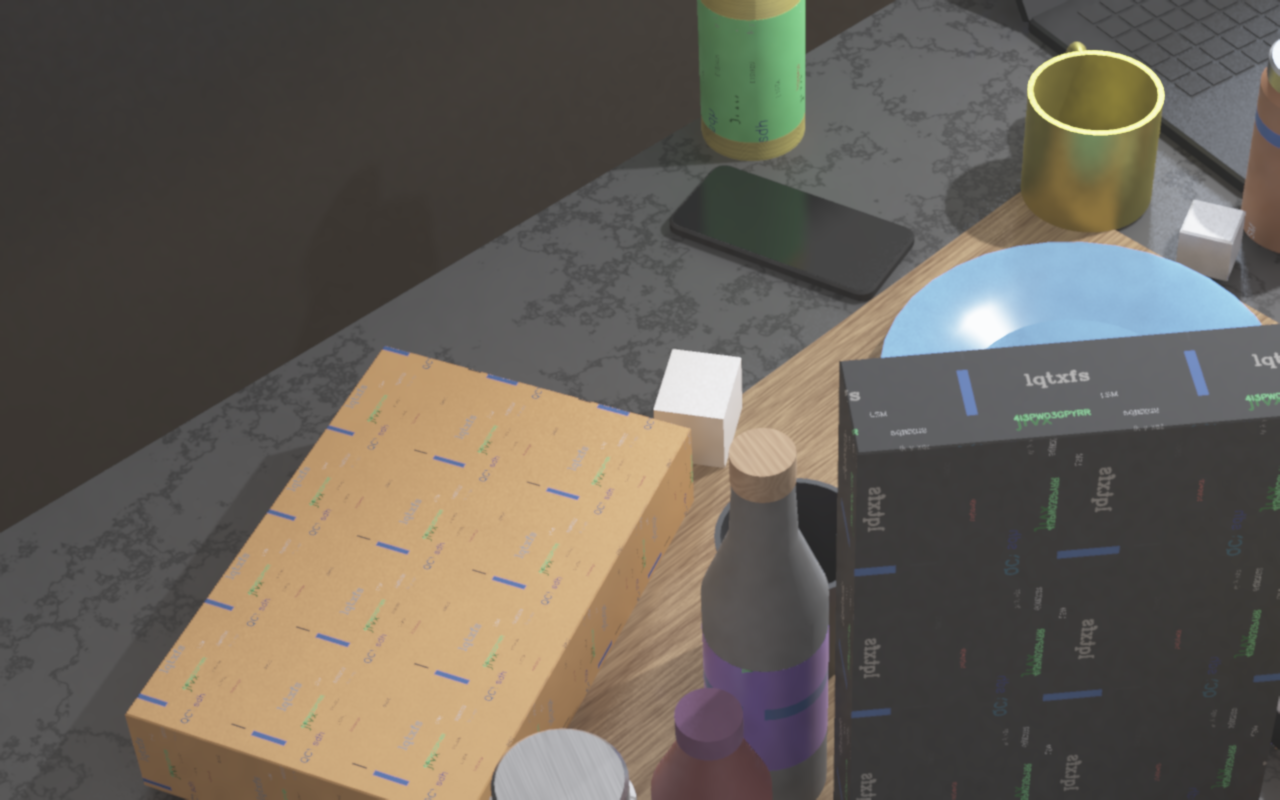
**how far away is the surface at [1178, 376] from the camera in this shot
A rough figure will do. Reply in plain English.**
Close to 1.1 meters.

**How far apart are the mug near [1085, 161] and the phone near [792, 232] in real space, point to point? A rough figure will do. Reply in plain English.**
Looks like 0.2 meters.

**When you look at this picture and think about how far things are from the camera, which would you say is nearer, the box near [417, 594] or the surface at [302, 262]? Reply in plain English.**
That's the box near [417, 594].

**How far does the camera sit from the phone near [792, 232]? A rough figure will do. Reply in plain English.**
It's 1.6 meters away.

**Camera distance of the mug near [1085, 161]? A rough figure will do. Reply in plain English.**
I'd say 1.6 meters.

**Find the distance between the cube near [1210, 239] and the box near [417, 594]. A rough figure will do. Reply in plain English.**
Roughly 0.5 meters in a straight line.

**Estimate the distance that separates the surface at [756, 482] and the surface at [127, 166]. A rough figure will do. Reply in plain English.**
0.6 meters

